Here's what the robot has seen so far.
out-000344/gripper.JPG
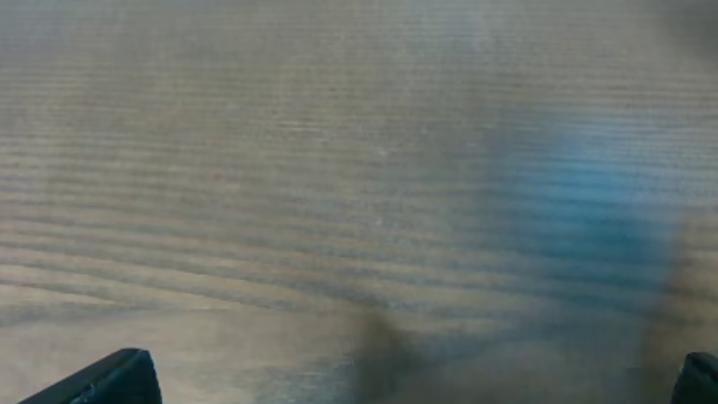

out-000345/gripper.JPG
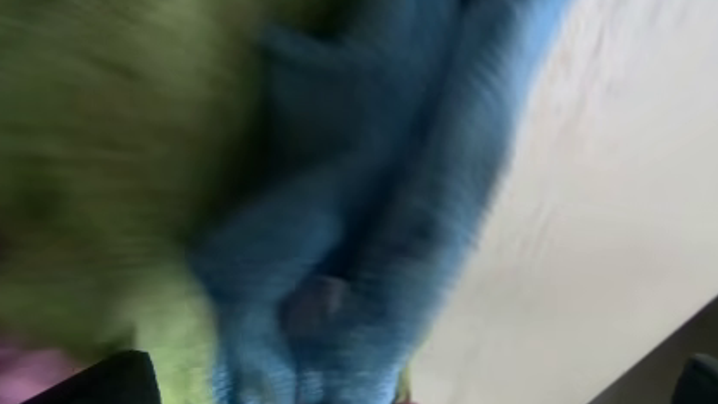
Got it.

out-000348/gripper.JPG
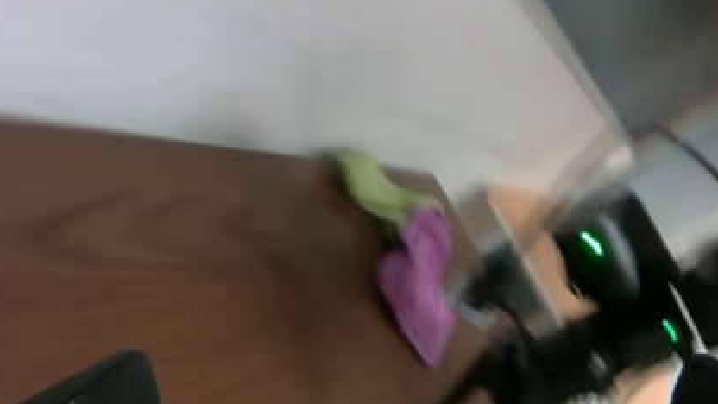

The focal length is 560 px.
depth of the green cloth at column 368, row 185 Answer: about 85.2 cm
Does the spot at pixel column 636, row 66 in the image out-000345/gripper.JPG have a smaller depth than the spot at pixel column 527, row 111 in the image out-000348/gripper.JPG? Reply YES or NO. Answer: YES
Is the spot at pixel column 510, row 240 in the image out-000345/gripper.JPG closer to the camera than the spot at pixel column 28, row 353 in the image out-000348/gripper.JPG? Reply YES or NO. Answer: NO
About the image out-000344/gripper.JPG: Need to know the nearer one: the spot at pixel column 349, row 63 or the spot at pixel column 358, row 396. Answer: the spot at pixel column 358, row 396
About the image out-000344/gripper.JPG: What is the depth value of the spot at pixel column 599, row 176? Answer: about 20.3 cm
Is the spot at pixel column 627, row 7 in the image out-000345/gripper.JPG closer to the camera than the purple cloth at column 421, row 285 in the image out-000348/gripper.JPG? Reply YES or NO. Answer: YES
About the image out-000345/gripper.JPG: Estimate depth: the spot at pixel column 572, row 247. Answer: about 59.2 cm
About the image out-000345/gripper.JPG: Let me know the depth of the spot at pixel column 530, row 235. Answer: about 60.0 cm
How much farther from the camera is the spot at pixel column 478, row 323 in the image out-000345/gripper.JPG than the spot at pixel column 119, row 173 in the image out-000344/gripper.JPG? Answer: 61.4 cm
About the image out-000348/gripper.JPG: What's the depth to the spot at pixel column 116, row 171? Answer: about 53.0 cm
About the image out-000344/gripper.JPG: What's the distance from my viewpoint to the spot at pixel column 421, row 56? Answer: about 24.4 cm
